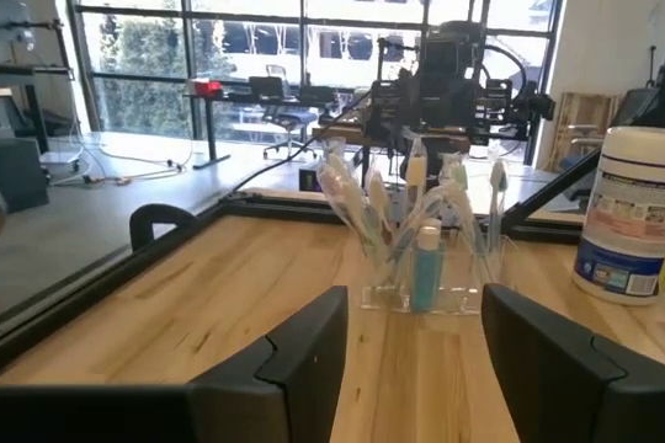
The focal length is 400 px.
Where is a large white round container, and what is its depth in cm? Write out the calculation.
Location: (653, 158)
Edge pixels: (616, 302), (659, 129)
Apparent size = sqrt((659 - 616)**2 + (302 - 129)**2) = 178 px
Actual size ~ 21.5 cm
Distance = focal length * actual size / apparent size = 400 * 21.5 / 178 = 48.3 cm
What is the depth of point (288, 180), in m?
3.840
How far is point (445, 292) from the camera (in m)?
0.508
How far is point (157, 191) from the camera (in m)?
3.488
